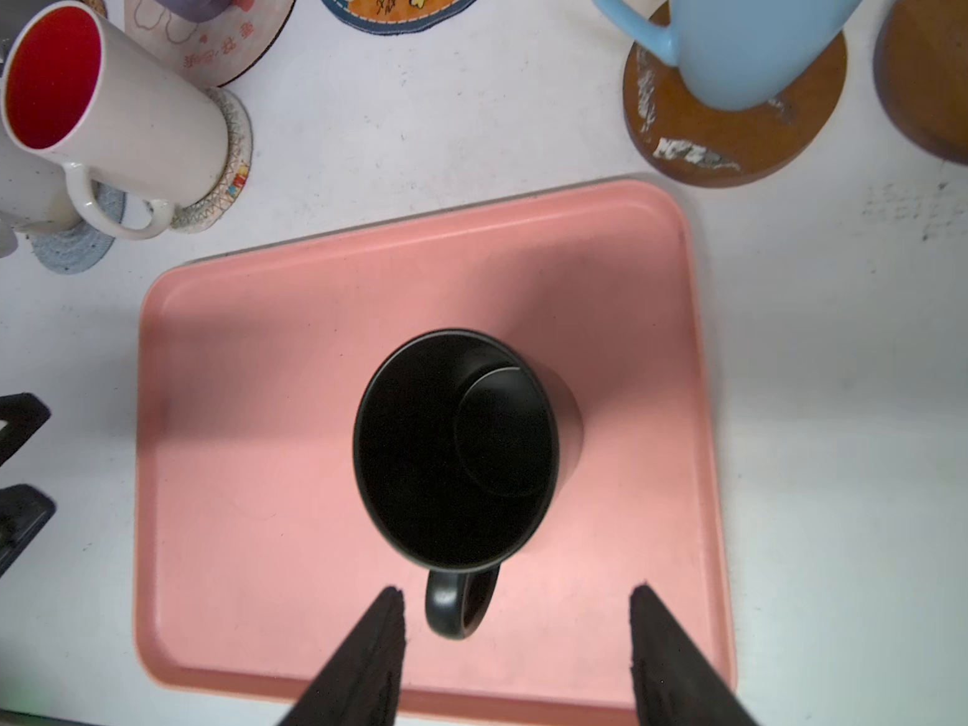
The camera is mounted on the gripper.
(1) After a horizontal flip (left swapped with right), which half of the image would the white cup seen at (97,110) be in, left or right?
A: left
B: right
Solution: B
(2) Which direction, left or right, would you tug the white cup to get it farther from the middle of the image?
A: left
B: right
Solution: A
